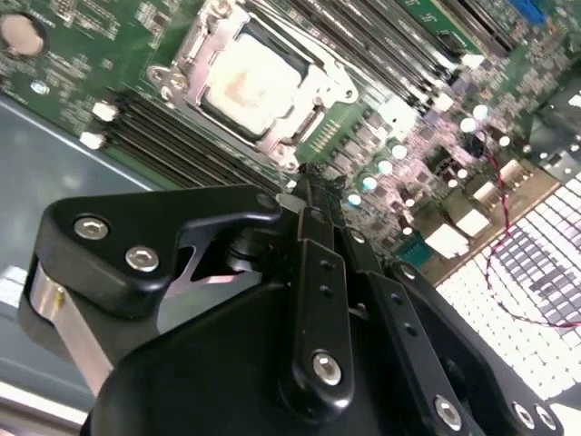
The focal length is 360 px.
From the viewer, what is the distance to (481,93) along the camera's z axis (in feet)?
0.668

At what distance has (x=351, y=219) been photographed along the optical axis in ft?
0.815

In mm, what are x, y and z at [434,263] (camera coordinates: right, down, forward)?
(98, 32, 242)

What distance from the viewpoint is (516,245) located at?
7.79 inches

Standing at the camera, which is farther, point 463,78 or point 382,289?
point 463,78

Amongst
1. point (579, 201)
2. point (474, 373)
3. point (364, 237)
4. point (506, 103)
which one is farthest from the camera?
point (506, 103)

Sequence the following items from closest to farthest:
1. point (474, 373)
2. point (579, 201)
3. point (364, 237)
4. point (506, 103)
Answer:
1. point (474, 373)
2. point (364, 237)
3. point (579, 201)
4. point (506, 103)

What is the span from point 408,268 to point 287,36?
13.7 cm

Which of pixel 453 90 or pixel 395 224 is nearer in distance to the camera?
pixel 453 90

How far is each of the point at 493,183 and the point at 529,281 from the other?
0.211 feet

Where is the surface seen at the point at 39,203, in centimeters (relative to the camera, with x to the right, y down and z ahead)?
(-12.1, -0.6, 17.3)

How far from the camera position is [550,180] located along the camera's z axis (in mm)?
199

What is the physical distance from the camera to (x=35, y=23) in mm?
187

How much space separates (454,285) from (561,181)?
0.269 ft

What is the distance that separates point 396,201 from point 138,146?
0.169 metres

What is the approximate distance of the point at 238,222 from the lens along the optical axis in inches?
4.01

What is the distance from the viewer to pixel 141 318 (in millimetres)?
72

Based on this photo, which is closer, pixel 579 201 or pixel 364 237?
pixel 364 237

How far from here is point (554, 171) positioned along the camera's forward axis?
0.199 m

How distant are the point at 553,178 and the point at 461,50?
89 millimetres

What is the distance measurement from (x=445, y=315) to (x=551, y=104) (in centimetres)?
17.4

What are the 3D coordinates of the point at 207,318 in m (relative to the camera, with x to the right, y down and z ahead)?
(-0.016, 0.020, 0.070)

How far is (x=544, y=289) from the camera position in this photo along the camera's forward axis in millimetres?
172
